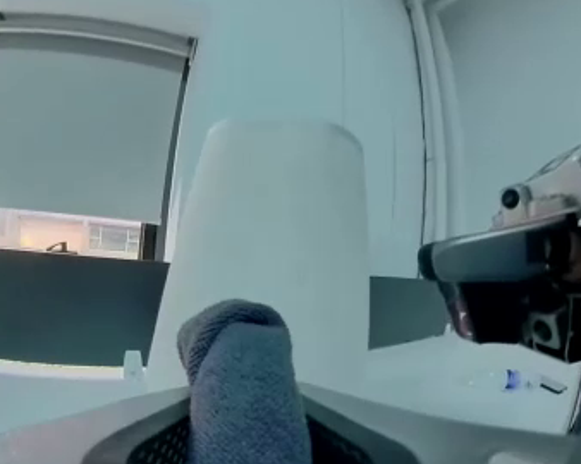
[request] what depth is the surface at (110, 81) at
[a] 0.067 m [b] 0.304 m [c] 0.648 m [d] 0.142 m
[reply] c
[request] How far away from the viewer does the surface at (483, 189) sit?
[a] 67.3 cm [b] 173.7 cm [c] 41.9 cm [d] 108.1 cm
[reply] d
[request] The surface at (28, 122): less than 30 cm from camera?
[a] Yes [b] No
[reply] b
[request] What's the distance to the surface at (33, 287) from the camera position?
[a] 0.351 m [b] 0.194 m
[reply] a
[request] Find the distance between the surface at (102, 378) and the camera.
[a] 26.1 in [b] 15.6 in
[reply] b
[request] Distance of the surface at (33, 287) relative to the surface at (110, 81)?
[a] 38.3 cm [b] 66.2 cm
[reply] b
